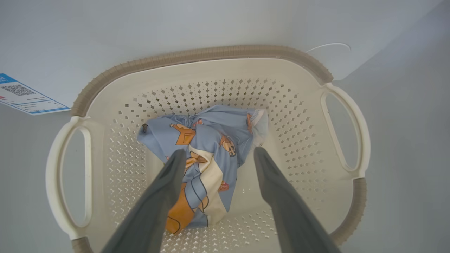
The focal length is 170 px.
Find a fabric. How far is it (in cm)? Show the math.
Position in the image: (218, 134)
Edge pixels: (198, 113), (224, 214)
Apparent size = sqrt((224 - 198)**2 + (214 - 113)**2) = 104 px
True size ~ 15.1 cm
Depth = focal length * true size / apparent size = 170 * 15.1 / 104 = 24.7 cm
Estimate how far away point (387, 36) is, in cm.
21.0
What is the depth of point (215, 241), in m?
0.202
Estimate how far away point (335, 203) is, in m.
0.186
